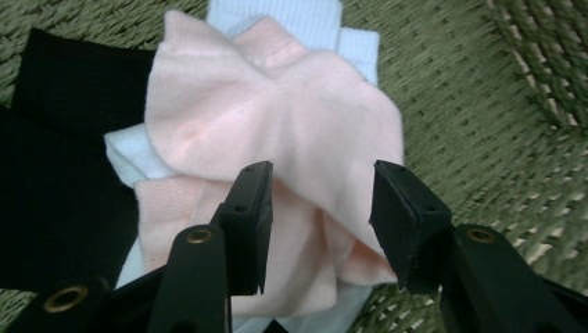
* **camera-to-pixel (283, 88) distance:** 13.4 centimeters
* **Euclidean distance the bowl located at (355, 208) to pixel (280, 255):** bowl not visible
* **black cloth visible:** true
* **estimated depth of pixel (265, 70):** 13.9 centimeters
